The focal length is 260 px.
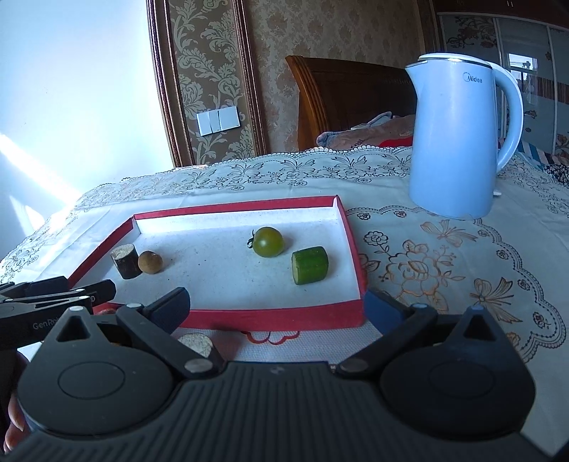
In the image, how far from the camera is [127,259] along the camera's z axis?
0.894 ft

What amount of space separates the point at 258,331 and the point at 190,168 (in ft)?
1.876

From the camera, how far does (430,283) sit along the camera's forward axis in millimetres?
223

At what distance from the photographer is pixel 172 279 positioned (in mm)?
277

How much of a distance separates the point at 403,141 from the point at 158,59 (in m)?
1.107

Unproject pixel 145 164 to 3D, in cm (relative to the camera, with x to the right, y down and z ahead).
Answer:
(-49.2, -22.3, 87.5)

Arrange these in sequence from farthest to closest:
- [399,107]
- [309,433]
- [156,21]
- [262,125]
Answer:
[399,107] > [262,125] > [156,21] > [309,433]

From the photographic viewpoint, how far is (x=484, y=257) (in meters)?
0.232

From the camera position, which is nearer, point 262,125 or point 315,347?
point 315,347

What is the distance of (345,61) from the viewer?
1308 millimetres

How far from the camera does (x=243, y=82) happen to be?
971mm

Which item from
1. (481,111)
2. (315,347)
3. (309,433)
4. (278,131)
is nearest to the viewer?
(309,433)

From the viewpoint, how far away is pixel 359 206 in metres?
0.374

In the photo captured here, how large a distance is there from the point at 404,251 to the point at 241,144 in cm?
91.2

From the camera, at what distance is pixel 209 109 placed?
36.32 inches

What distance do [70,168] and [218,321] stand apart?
921 millimetres

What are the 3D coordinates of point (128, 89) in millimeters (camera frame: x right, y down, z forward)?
(-529, -478, 740)

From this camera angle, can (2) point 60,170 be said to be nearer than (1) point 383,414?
No

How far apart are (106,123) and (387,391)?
3.367 feet

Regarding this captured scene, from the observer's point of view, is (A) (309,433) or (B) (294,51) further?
(B) (294,51)

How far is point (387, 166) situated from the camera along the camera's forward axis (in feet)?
1.741

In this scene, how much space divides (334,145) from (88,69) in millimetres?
1044

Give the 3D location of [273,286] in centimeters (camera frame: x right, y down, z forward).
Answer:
(-0.5, 6.0, 25.0)
